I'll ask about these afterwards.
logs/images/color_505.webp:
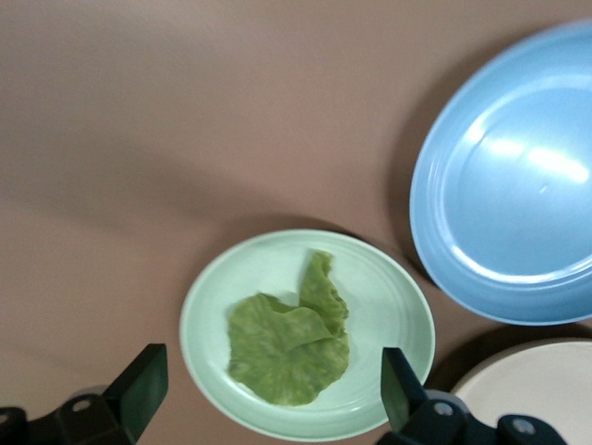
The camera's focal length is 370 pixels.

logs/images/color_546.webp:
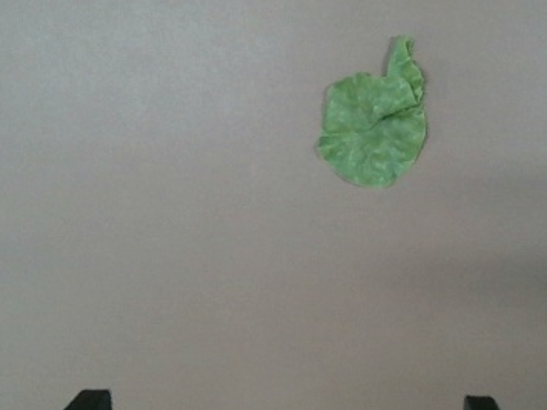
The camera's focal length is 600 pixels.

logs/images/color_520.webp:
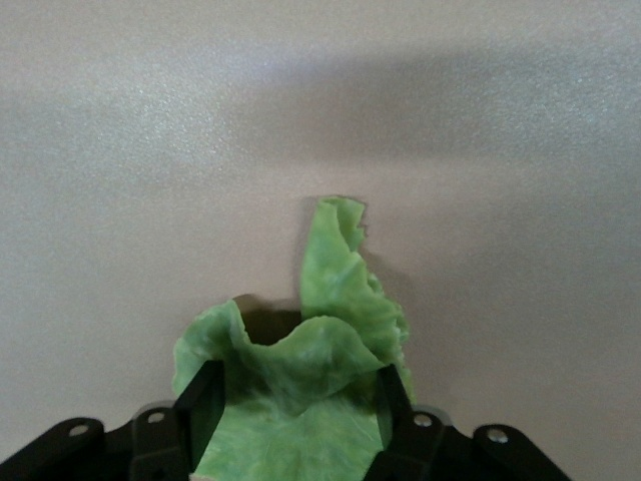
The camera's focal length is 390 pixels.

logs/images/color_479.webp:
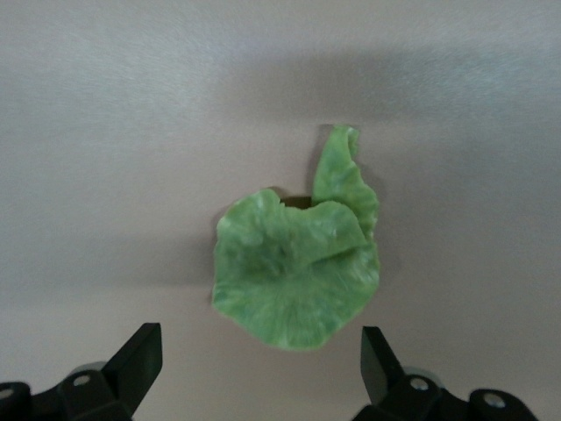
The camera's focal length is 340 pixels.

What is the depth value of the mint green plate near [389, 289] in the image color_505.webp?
Roughly 10.8 inches from the viewpoint.
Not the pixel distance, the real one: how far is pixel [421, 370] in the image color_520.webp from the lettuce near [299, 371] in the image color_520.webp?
Best guess: 2.2 inches.
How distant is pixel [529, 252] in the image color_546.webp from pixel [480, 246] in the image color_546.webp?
approx 2.0 inches
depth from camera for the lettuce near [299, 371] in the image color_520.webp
Approximately 5.3 inches.
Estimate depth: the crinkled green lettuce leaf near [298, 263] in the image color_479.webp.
Roughly 8.5 inches from the viewpoint.
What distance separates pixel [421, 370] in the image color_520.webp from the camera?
Looks like 6.3 inches.
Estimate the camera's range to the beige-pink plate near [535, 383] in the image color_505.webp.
About 12.1 inches from the camera.
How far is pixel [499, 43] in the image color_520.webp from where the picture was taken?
Looks like 4.8 inches.
